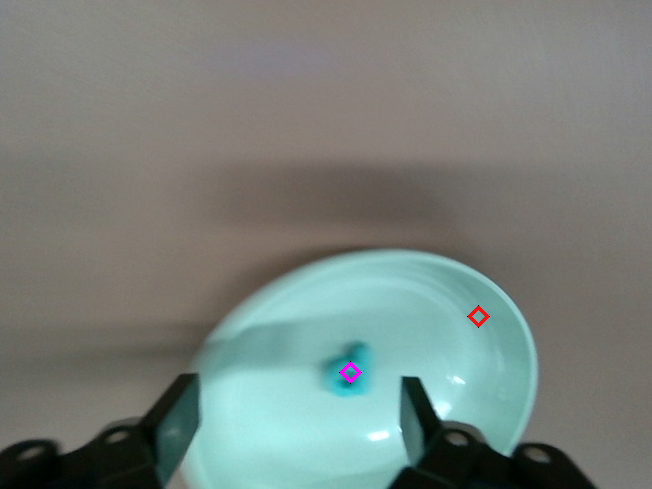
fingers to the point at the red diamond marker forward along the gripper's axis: 5.9 cm.
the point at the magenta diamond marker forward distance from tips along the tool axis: 5.7 cm.
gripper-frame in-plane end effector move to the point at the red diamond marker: Right 9.6 cm; up 1.3 cm.
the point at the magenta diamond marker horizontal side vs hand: Right.
